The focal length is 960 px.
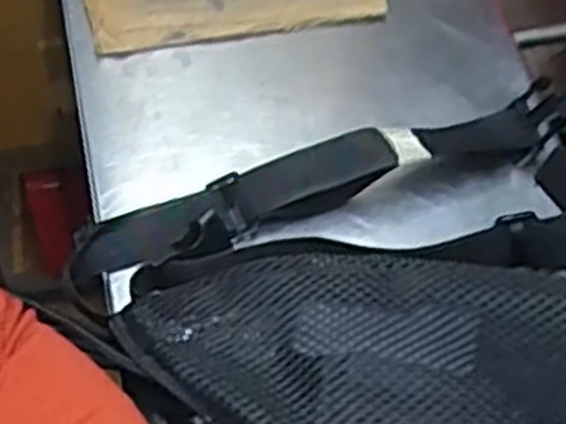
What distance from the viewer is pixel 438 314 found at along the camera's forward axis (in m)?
0.380

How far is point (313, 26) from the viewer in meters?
0.538

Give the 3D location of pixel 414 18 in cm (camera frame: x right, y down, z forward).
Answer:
(7.1, -10.6, 54.5)

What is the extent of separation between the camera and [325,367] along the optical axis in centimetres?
36.0

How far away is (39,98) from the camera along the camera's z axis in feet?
2.841

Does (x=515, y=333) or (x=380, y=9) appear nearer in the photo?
(x=515, y=333)

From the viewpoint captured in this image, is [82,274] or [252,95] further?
[252,95]

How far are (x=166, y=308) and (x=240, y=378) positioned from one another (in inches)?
2.12

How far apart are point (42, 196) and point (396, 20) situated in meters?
0.618

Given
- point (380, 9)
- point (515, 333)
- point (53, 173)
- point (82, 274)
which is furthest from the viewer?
point (53, 173)

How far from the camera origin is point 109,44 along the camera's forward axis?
20.42 inches

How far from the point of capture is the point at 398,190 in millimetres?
502

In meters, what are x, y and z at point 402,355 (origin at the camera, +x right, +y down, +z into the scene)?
(0.044, 0.054, 0.362)

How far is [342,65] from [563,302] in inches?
7.81

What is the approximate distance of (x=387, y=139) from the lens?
1.500ft

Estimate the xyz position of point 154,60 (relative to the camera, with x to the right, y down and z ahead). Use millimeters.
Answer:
(-71, -83, 524)

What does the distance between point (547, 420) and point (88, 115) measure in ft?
0.908

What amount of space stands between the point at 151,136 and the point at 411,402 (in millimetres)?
216

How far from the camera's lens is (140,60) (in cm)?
52.4

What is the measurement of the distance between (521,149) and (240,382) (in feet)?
0.684

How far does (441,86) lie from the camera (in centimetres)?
52.2

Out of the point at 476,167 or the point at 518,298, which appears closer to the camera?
the point at 518,298

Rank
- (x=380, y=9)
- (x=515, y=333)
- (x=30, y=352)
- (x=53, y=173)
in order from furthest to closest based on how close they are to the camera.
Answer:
(x=53, y=173) > (x=380, y=9) > (x=515, y=333) > (x=30, y=352)
